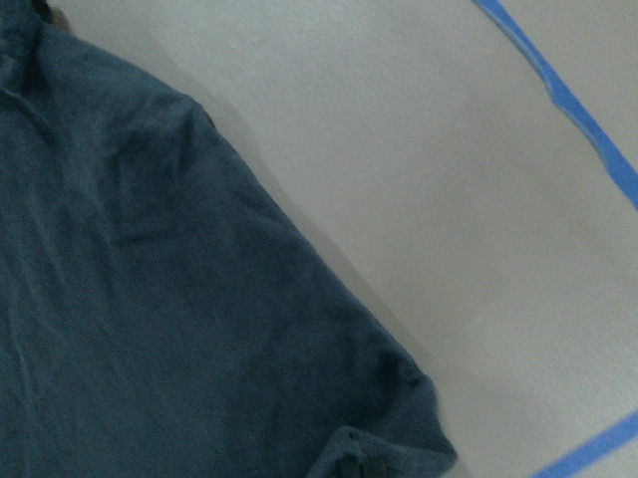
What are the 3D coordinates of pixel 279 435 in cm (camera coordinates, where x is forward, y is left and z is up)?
(21.8, 1.9, -9.4)

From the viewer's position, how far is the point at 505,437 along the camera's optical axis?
8.87 inches

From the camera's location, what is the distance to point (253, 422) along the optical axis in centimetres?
21.9

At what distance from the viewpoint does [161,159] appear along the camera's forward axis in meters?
0.230

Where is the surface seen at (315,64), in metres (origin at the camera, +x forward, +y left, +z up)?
(0.232, 0.002, 0.087)

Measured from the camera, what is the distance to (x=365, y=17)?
22.7 cm

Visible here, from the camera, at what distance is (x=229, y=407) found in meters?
0.221

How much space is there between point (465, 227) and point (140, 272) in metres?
0.163

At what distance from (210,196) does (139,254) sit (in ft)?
0.154

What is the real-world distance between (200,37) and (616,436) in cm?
28.5

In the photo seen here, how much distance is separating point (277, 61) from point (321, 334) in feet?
0.456

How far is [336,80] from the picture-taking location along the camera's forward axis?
0.231 meters

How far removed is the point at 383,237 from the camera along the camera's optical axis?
23.1 centimetres

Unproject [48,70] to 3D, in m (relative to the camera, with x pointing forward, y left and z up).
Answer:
(0.241, 0.143, 0.088)

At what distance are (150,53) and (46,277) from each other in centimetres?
13.0

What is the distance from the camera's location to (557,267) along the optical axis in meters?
0.218

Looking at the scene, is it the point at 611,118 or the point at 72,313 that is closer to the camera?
the point at 611,118

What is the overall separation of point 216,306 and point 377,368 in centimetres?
8.3

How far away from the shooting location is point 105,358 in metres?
0.233
